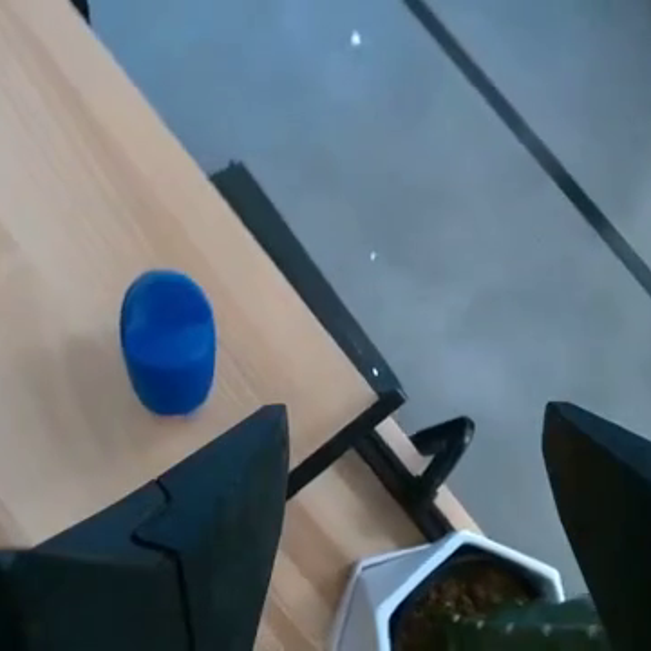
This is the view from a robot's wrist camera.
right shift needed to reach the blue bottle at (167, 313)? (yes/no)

no

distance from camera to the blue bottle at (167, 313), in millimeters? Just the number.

256

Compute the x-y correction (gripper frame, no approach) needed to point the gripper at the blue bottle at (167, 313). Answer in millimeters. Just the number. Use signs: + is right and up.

[-100, -29]

